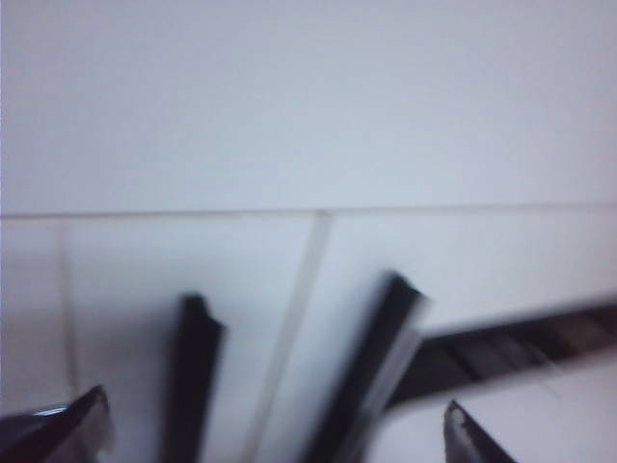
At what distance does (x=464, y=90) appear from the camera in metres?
0.125

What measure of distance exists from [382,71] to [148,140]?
5.9 centimetres

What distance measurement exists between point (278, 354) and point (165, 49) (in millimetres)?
115

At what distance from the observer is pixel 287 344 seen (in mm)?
164

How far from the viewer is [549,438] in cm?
23.0

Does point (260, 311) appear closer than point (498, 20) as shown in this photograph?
No

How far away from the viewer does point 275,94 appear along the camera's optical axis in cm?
10.2

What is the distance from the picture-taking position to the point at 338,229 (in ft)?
0.454

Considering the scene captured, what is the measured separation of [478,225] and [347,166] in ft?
0.239

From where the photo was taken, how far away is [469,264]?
0.185 metres

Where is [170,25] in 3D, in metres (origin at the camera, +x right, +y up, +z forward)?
(-0.028, 0.040, 0.084)

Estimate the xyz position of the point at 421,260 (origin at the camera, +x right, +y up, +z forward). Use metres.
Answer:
(0.041, -0.011, 0.169)

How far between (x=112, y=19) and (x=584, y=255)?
233 mm

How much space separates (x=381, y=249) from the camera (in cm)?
15.4

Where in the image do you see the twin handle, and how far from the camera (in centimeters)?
(372, 377), 17.4 centimeters

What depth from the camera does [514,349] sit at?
10.63 inches

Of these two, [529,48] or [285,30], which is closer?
[285,30]

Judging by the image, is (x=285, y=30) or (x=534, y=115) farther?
(x=534, y=115)
